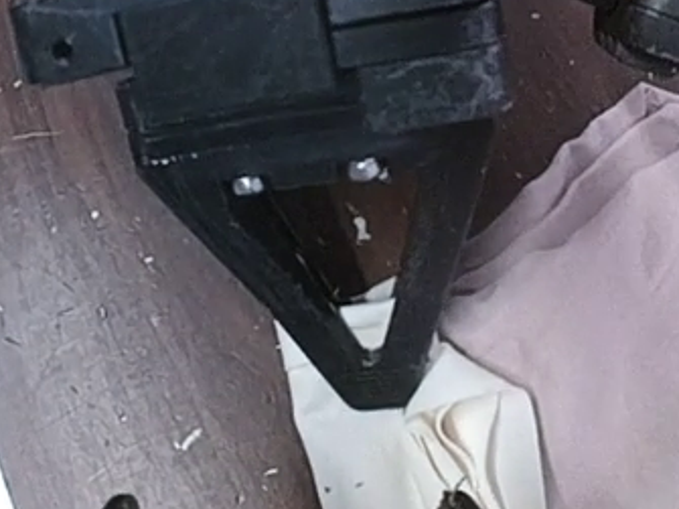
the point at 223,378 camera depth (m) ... 0.169
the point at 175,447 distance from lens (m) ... 0.165
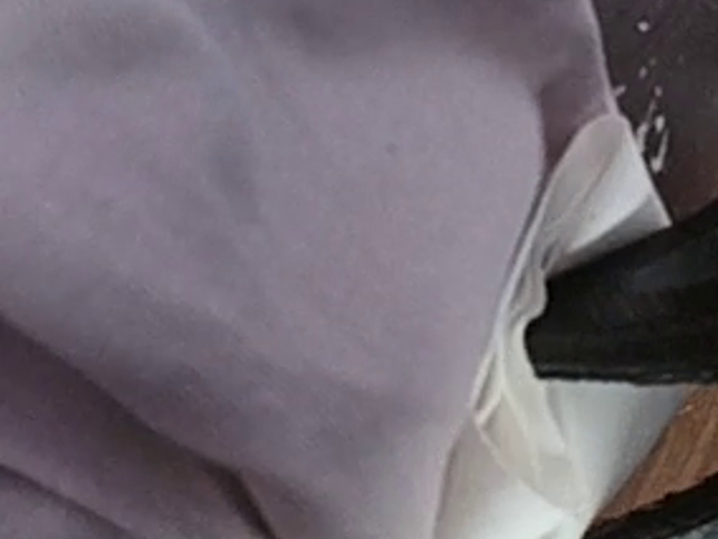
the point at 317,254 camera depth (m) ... 0.085
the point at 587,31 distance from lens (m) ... 0.109
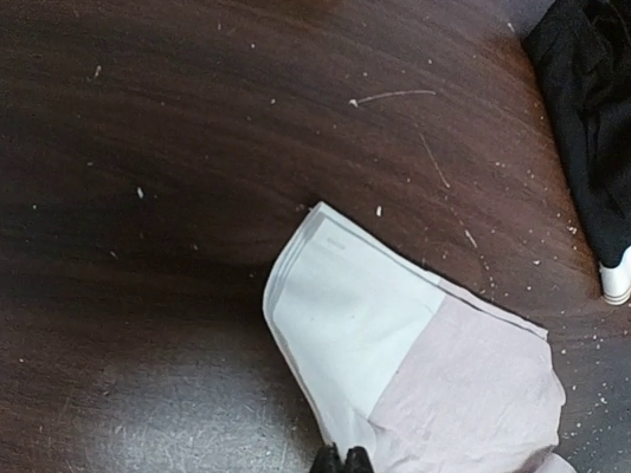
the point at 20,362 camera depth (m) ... 0.130
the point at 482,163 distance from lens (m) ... 0.214
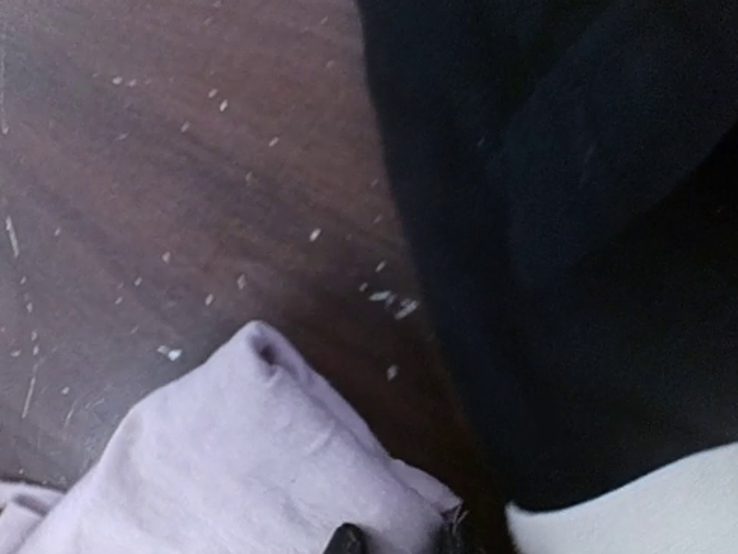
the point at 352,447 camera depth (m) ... 0.098
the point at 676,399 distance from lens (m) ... 0.070
